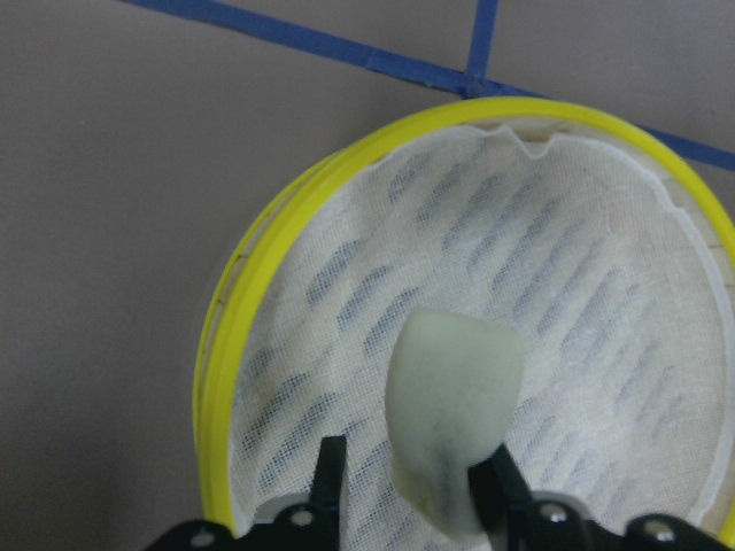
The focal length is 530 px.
Judging by eye, the bun at (x=454, y=390) is 154 millimetres from the camera.
Between point (x=617, y=342) and point (x=171, y=22), the greater distance from the camera belongs to point (x=617, y=342).
The z-distance from the camera to point (x=357, y=114) is 222 millimetres.
Measured from the camera, the closer of point (x=407, y=346) and point (x=183, y=116) is point (x=407, y=346).
Point (x=500, y=222) sits 218 millimetres from the camera.
From the viewpoint of this photo, point (x=626, y=110) is 267 millimetres away.
The distance from the bun at (x=454, y=390) to point (x=357, y=114) is 125 millimetres.
